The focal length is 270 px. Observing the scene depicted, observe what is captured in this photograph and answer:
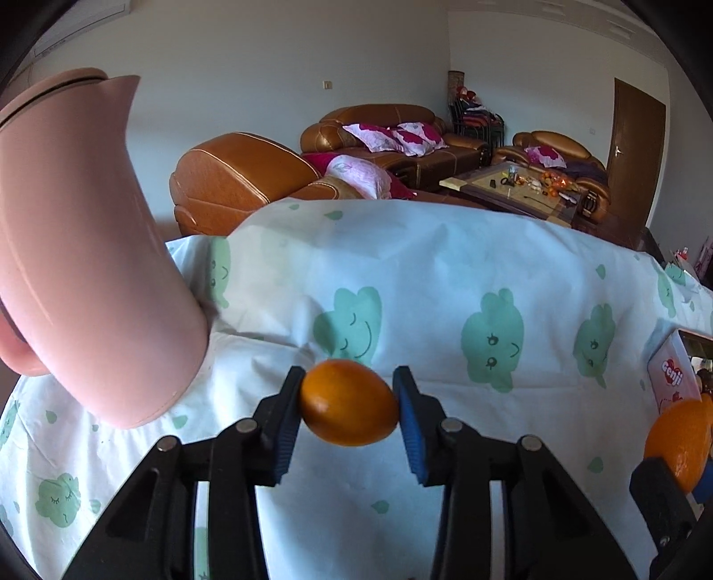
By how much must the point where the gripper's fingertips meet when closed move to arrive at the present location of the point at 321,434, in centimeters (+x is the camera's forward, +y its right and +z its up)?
(-3.3, -1.0, -1.5)

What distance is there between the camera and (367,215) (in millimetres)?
188

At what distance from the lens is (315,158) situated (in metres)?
1.17

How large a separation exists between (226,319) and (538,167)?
346.1cm

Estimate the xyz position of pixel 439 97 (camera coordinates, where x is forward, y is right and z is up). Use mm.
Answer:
(2992, 1344, 3062)

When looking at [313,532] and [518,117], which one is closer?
[313,532]

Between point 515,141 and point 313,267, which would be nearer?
point 313,267

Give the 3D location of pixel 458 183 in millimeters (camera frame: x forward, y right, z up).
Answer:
(1374, 638, 706)

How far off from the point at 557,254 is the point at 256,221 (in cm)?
22.2

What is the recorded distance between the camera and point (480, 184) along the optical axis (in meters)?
1.36

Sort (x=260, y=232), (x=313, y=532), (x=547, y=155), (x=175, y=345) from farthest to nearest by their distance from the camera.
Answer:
(x=547, y=155) → (x=260, y=232) → (x=175, y=345) → (x=313, y=532)

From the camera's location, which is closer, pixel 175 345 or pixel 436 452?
pixel 436 452

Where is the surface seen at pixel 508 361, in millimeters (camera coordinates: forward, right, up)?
(155, 106, -37)

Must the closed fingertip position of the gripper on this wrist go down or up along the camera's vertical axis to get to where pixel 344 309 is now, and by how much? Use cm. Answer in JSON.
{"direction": "up", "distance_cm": 3.2}

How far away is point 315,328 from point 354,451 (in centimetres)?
8.0

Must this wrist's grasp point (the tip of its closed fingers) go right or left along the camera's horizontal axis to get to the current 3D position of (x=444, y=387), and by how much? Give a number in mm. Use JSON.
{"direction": "right", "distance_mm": 58}

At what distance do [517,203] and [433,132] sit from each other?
6.044 feet

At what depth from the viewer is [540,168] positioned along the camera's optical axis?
223.4cm

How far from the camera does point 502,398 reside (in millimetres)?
140

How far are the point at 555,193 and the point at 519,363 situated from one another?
6.284ft

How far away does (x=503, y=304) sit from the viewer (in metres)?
0.16

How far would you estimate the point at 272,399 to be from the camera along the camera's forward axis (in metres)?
0.09

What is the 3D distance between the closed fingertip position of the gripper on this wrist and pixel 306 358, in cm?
3.8

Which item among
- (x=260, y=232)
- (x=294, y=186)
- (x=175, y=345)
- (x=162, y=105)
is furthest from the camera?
(x=162, y=105)

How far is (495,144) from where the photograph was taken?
2.96 metres

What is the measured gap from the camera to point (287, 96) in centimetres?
180.8

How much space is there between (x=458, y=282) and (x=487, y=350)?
0.159 feet
